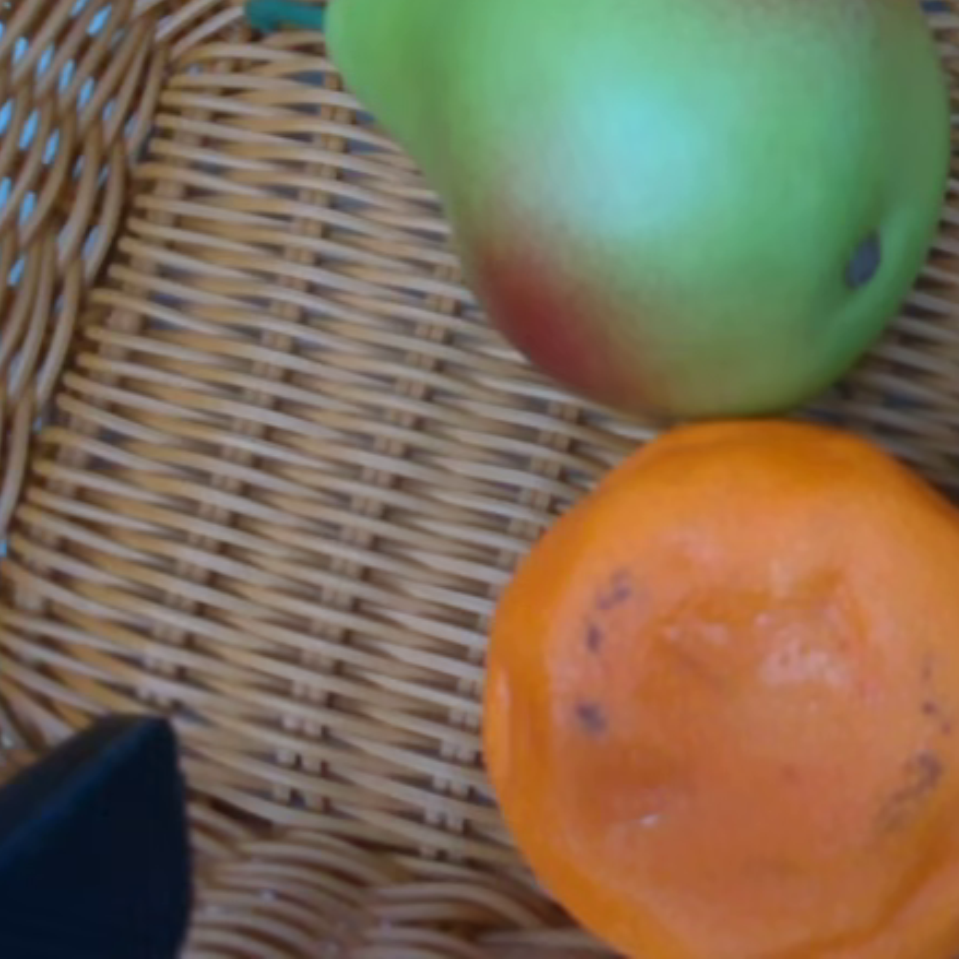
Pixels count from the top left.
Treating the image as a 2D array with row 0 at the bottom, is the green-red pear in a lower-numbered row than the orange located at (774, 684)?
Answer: No.
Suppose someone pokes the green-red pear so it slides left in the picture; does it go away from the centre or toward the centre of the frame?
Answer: Toward the centre.
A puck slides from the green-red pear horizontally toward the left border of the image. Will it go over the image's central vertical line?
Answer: Yes.
